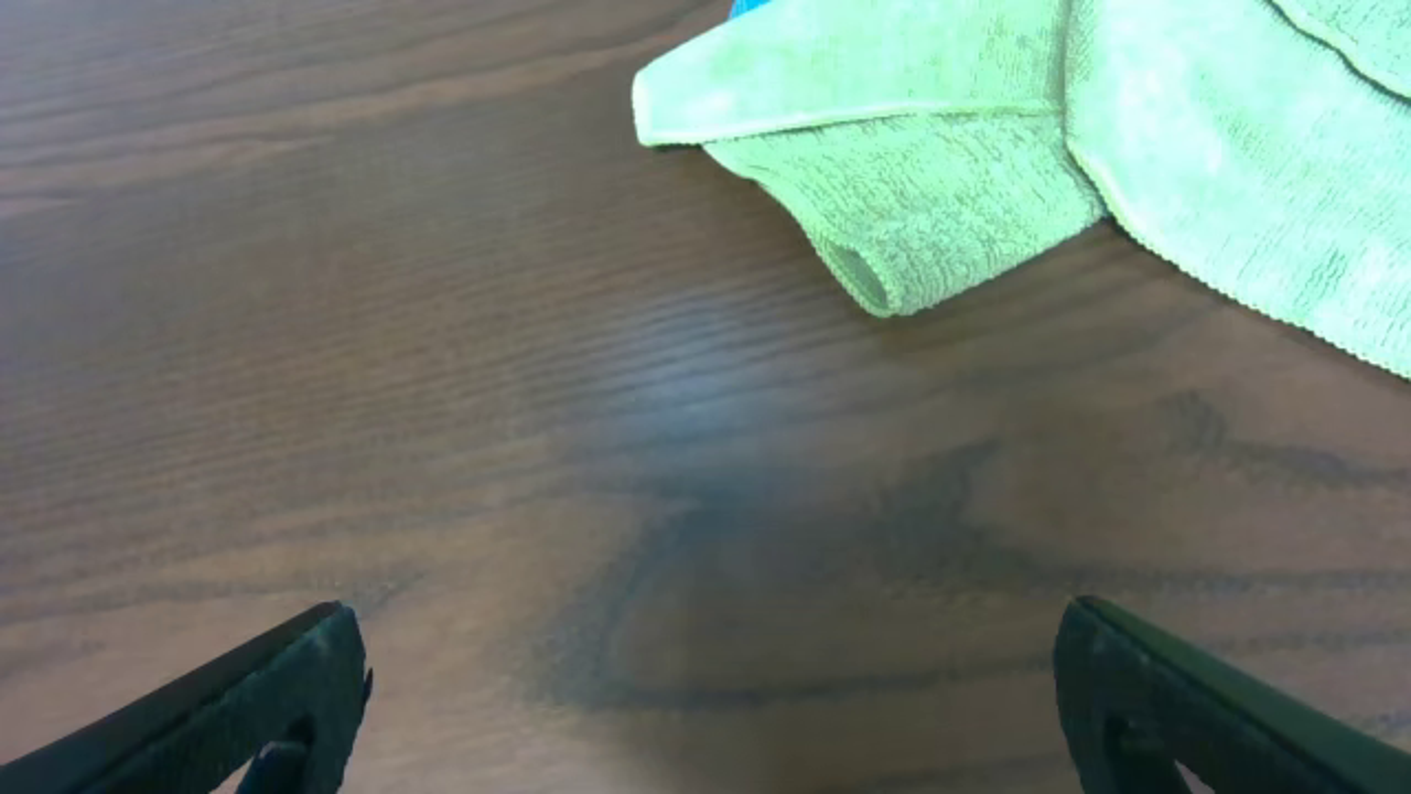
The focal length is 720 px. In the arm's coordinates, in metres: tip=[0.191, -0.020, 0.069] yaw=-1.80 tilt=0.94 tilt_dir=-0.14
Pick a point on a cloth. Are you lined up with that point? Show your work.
Cloth: at (942, 124)
Where the gripper would land if lowered straight down: (742, 713)
Error right in the picture ≈ 0.068 m
Error up in the picture ≈ 0.170 m
Picture right, in the arm's axes = (cos(yaw), sin(yaw)) = (cos(-1.80), sin(-1.80)) = (-0.227, -0.974)
Picture up, in the arm's axes = (-sin(yaw), cos(yaw)) = (0.974, -0.227)
Move = error right · picture right + error up · picture up = 0.068 · (-0.227, -0.974) + 0.170 · (0.974, -0.227) = (0.150, -0.105) m
New position = tip + move = (0.191, -0.020) + (0.150, -0.105) = (0.341, -0.125) m
Distance to move = √(0.150² + (-0.105)²) = 0.183 m
Lined up (within 0.02 m)? 0.183 ≥ 0.02, so no
